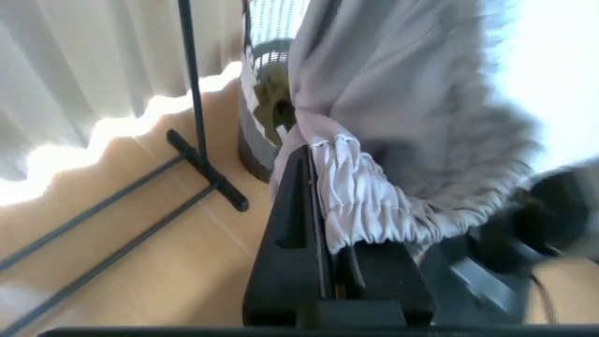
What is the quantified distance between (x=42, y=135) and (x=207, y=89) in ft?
1.77

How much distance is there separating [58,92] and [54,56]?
0.09m

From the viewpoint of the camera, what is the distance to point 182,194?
0.92 metres

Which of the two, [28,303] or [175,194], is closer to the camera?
[28,303]

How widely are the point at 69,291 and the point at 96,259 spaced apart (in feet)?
0.28

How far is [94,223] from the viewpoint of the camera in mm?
824

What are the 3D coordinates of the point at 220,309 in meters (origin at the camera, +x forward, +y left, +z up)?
(0.764, 0.186, -0.363)

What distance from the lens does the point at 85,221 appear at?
2.695 ft

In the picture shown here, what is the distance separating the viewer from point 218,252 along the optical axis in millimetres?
843

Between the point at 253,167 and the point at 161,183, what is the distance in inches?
11.10

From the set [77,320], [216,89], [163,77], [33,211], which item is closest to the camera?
[77,320]

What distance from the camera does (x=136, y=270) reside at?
2.542 ft

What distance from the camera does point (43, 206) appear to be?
83.0cm

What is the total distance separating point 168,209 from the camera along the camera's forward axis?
88.3 cm

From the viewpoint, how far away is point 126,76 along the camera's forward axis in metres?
0.89

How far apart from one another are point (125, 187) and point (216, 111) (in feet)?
1.36

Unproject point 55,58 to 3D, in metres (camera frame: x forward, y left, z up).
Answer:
(0.733, 0.574, 0.258)

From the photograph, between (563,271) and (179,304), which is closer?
(179,304)

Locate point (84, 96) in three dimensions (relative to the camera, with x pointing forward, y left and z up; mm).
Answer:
(852, 587, 193)

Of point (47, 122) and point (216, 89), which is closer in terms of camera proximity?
point (47, 122)

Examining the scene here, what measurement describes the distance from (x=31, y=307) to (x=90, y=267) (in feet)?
0.43

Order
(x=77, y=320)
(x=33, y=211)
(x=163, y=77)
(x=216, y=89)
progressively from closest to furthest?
(x=77, y=320), (x=33, y=211), (x=163, y=77), (x=216, y=89)

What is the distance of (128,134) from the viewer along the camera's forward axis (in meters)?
1.01
